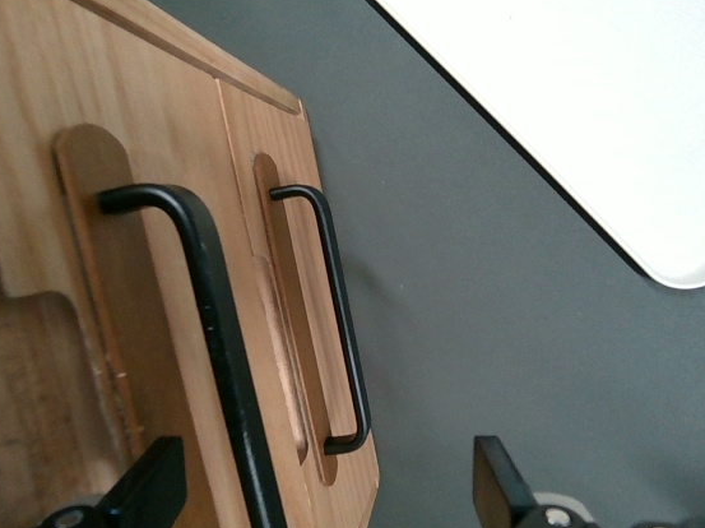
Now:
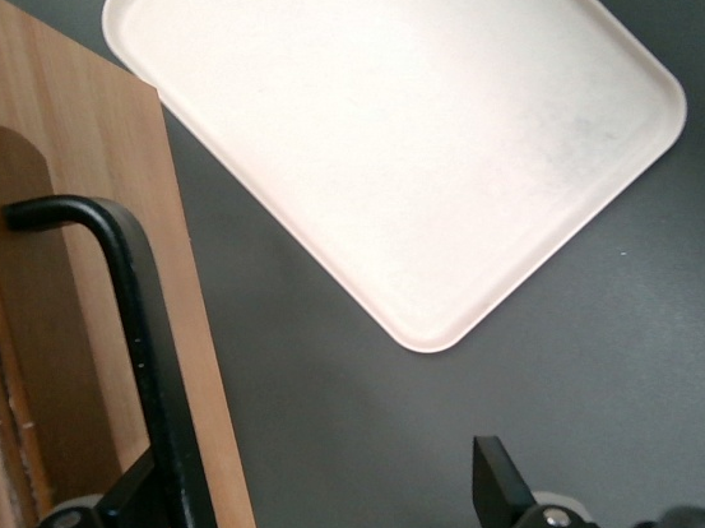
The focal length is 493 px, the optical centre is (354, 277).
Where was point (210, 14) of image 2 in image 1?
out of view
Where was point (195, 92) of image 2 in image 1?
[440, 19]
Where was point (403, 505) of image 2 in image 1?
[636, 445]
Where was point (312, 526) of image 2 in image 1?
[535, 464]
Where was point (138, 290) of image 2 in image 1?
moved
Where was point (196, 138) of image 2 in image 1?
[438, 67]
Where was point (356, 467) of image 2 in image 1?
[588, 406]
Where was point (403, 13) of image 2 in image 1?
out of view
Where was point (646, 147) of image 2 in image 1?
out of view
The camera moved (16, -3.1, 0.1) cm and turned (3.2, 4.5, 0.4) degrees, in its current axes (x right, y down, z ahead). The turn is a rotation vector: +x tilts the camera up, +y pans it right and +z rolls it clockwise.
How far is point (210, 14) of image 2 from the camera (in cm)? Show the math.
Same point in image 1: out of view, so can't triangulate
Depth by eye ≈ 38.1 cm
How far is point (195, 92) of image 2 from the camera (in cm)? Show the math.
Same point in image 1: (440, 19)
Lens distortion: small
With the camera's turn undone = (440, 19) rotated by (-3.2, -4.5, -0.4) degrees = (397, 55)
Parallax in x = 397 - 195 = 202 px
Pixels from centre = 397 - 354 = 43 px
Depth = (focal length * move right - pixels from centre * move ahead) / parallax = (493 * 16 - 43 * 0.1) / 202 = (7888 - 4.3) / 202 = 7883.7 / 202 = 39.0 cm
